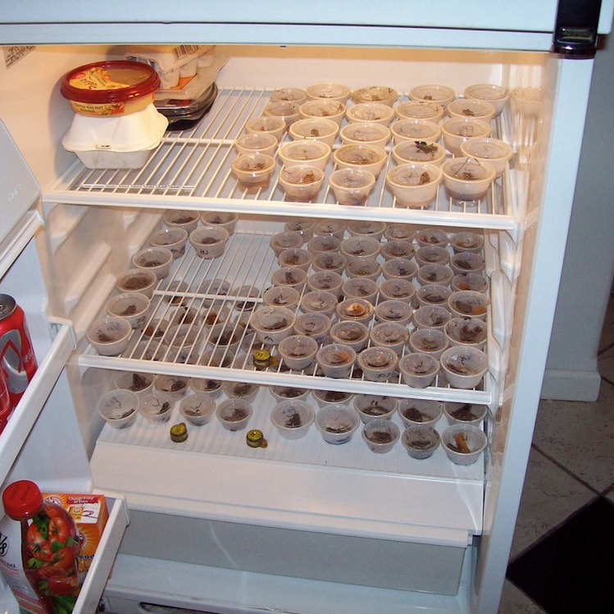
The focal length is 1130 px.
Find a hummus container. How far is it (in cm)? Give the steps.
Position in the image: (110, 88)
Edges: (61, 91), (159, 84)
Size in the image = √((159 - 61)² + (91 - 84)²) = 98 px
Actual size ≈ 11.5 cm
Distance = focal length × actual size / size in the image = 1130 × 11.5 / 98 = 132.6 cm
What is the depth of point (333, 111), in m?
1.466
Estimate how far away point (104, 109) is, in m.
1.307
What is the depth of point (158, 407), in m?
1.547
